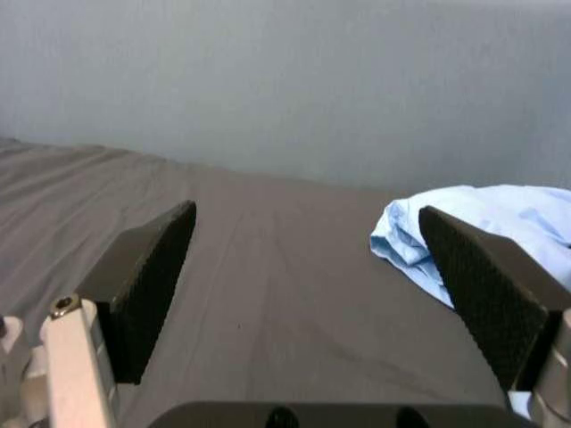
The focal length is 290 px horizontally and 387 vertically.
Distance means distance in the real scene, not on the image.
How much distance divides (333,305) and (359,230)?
0.15m

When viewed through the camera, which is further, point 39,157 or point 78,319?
point 39,157

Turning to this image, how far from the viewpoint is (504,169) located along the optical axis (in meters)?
0.69

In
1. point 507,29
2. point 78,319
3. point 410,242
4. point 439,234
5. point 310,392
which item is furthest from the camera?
point 507,29

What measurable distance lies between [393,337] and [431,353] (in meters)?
0.04

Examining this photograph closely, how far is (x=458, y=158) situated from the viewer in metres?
0.69

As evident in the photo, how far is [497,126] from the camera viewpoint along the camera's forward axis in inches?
26.10

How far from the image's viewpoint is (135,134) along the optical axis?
2.428 feet

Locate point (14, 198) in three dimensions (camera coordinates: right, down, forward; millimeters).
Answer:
(-458, -23, 488)

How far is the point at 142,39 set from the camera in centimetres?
66.8

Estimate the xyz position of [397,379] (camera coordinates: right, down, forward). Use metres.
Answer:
(0.123, 0.131, 0.308)

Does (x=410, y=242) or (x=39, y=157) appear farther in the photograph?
(x=39, y=157)

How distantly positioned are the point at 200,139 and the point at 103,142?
26.2cm

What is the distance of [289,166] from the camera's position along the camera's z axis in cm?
73.2

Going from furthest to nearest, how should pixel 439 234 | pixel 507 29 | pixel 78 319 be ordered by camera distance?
pixel 507 29 > pixel 439 234 > pixel 78 319

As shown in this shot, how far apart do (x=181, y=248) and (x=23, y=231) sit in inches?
18.49

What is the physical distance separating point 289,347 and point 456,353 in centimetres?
19.6

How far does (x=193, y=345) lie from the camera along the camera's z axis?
32.4cm

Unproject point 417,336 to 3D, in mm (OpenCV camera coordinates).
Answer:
(162, 109, 348)

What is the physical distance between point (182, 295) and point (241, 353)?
105 mm

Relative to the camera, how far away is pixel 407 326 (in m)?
0.36

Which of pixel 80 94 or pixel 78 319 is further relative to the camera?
pixel 80 94

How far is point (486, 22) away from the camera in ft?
1.98
